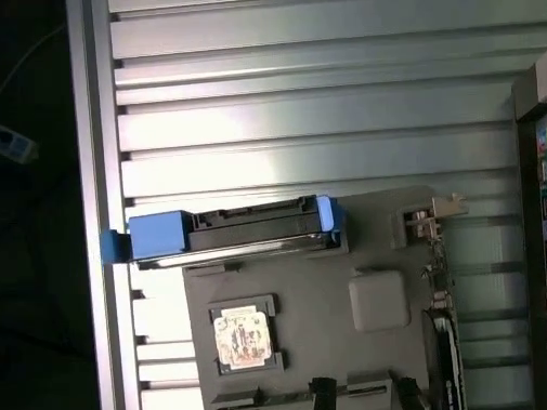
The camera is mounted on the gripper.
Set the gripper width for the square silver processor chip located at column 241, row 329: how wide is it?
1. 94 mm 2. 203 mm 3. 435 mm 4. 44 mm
4.
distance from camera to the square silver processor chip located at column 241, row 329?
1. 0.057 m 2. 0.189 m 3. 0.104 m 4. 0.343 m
4.
